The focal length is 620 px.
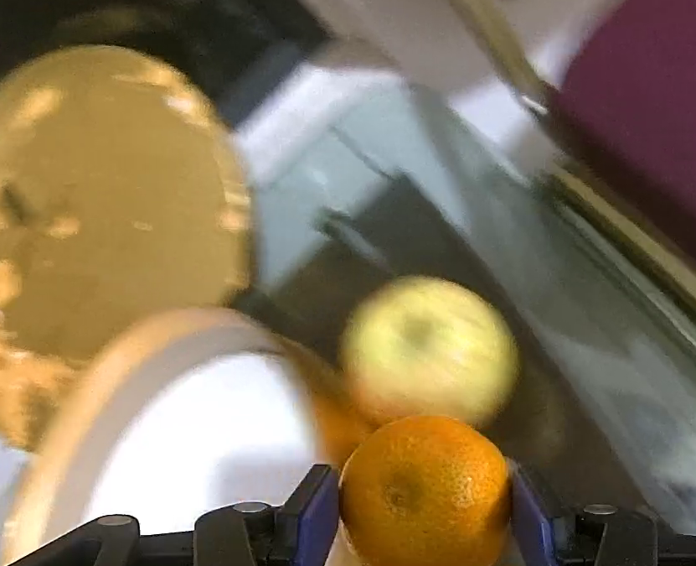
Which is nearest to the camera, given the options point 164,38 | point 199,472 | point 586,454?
point 586,454

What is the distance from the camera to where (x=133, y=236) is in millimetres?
497

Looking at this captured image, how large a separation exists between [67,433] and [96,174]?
0.214m

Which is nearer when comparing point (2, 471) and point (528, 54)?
point (528, 54)

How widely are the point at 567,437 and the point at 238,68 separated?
20.16 inches

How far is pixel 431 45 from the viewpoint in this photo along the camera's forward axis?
545 millimetres

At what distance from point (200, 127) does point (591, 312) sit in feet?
1.065

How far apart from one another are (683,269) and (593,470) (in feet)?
0.411

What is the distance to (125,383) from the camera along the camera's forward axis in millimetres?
459

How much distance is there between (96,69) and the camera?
49.9 centimetres

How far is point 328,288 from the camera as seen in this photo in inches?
20.77

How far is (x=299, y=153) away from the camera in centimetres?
61.6

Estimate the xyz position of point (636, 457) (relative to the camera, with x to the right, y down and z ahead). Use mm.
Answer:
(147, 88, 287)

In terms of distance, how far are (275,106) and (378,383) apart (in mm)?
443

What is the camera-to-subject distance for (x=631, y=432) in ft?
0.975

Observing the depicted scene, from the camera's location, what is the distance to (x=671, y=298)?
1.061ft

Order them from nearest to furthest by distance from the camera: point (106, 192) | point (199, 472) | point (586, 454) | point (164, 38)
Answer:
point (586, 454) < point (199, 472) < point (106, 192) < point (164, 38)

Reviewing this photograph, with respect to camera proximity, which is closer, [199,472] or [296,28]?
[199,472]

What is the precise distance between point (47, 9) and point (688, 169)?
0.596m

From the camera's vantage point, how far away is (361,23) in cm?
62.0

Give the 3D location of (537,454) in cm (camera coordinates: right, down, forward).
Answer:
(10.3, 9.3, 32.2)

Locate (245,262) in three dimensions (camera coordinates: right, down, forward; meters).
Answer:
(-0.080, -0.017, 0.486)

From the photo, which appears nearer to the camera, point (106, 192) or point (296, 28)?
point (106, 192)
